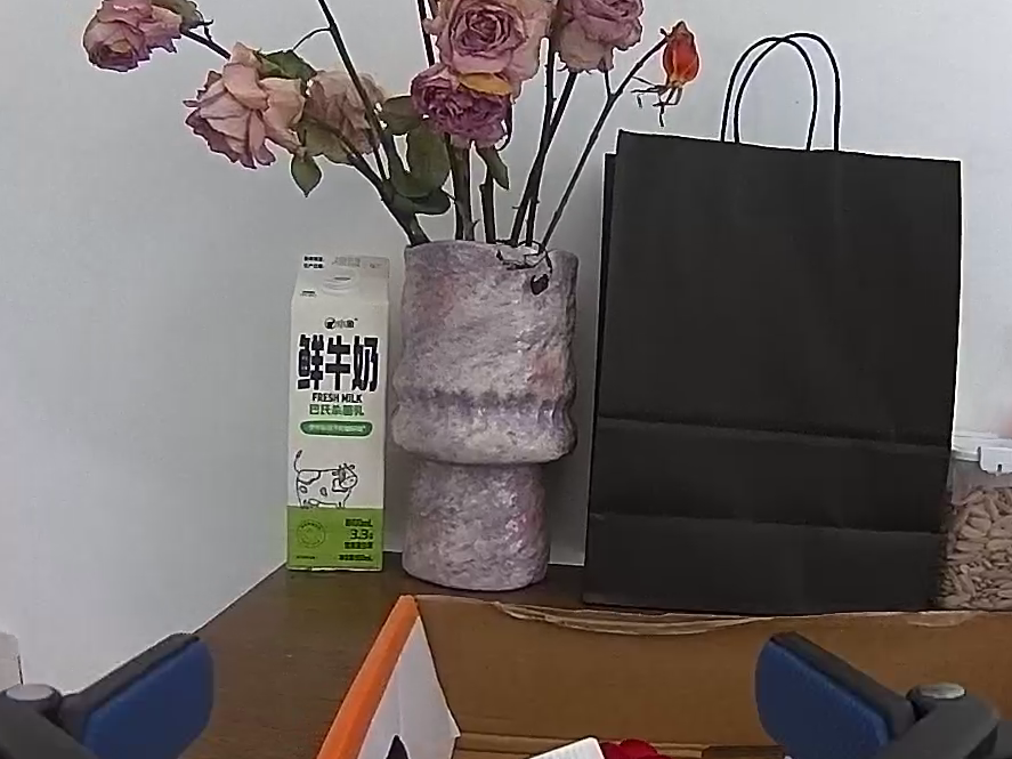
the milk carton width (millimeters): 69
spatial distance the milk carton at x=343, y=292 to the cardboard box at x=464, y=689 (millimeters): 340
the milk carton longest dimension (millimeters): 233
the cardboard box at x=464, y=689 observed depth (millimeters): 359
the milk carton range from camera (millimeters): 608
